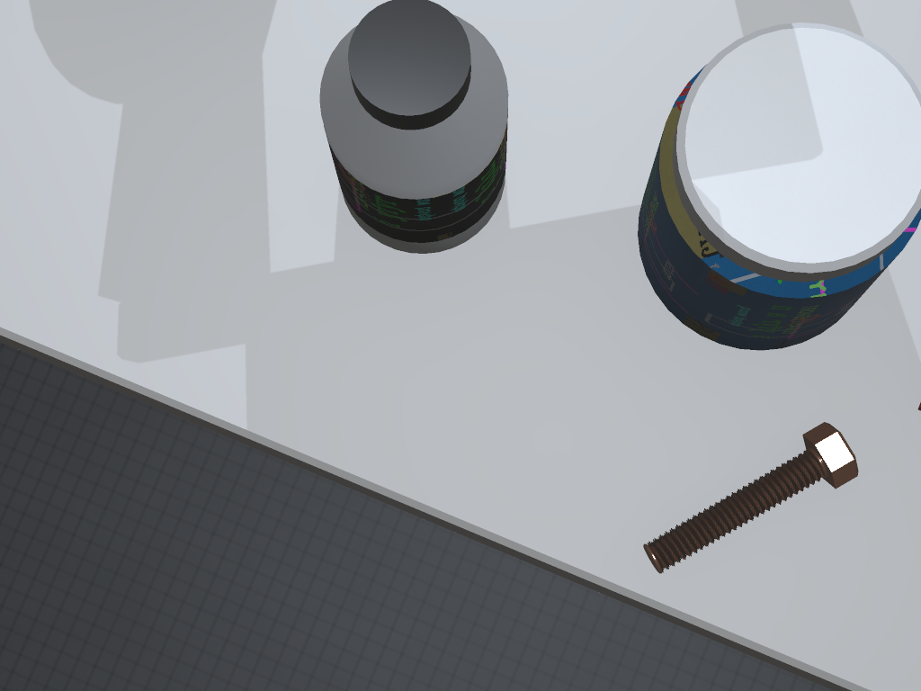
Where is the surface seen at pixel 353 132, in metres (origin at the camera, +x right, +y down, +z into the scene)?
(-0.027, -0.054, 0.544)

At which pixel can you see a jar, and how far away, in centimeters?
(782,185), 52.5 centimeters

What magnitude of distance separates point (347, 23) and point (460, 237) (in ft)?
0.25

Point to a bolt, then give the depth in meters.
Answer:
(759, 496), 0.603 meters

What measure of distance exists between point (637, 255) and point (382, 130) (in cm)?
11.9

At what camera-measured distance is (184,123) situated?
25.06 inches

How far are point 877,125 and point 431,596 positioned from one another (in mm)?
816

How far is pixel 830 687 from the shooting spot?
0.63 metres

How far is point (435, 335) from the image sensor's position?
62.5cm

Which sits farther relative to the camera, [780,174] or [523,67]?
[523,67]

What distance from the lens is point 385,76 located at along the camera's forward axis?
20.50 inches

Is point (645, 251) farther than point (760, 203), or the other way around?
point (645, 251)

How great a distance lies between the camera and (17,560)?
4.311 feet

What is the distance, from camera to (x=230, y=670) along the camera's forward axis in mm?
1301

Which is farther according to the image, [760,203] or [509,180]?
[509,180]

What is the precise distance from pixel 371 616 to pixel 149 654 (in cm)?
13.7

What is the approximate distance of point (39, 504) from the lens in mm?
1320

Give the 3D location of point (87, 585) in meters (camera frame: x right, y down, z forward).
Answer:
(-0.228, 0.147, 1.311)

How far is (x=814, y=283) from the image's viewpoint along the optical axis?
53.8 centimetres
